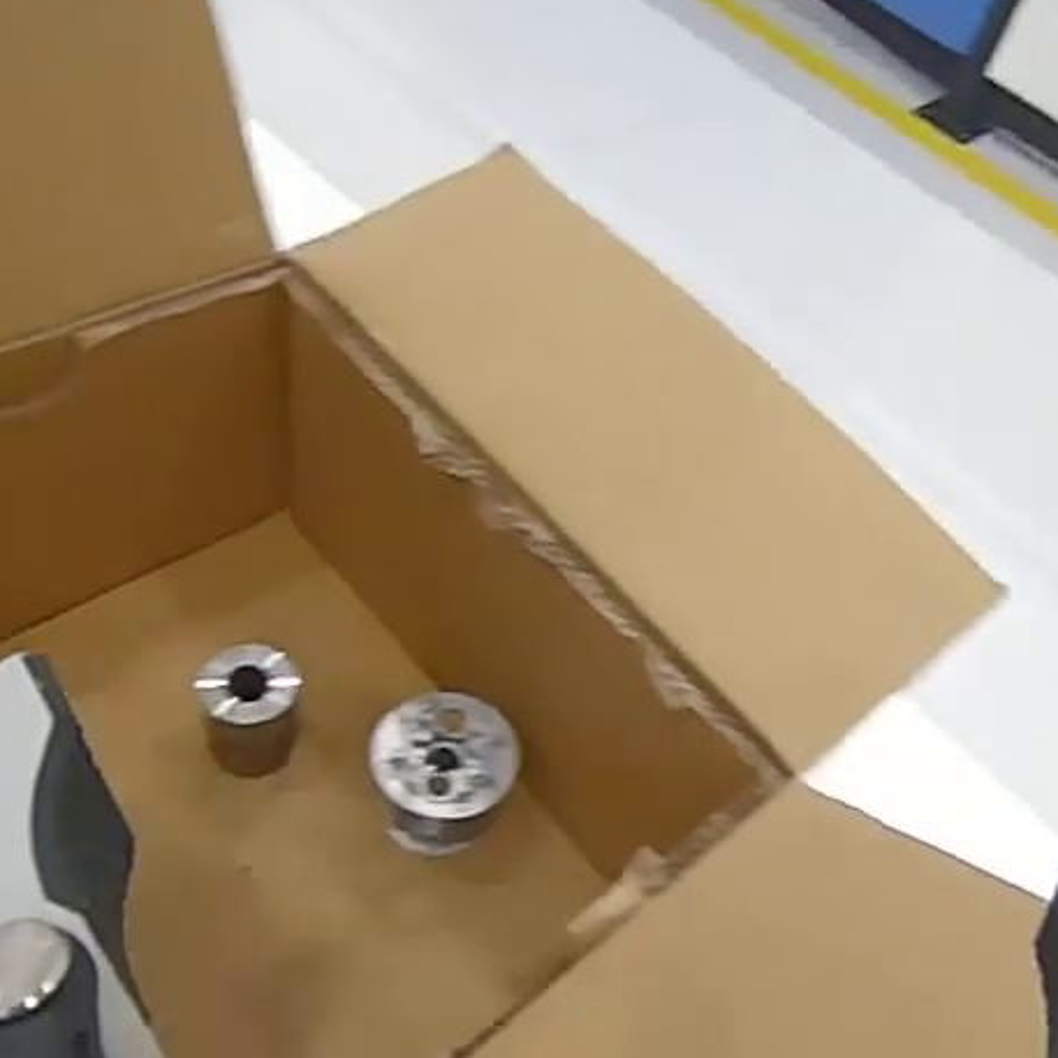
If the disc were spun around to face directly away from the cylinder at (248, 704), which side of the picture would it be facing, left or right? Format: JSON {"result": "right"}
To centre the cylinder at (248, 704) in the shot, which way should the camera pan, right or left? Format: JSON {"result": "left"}
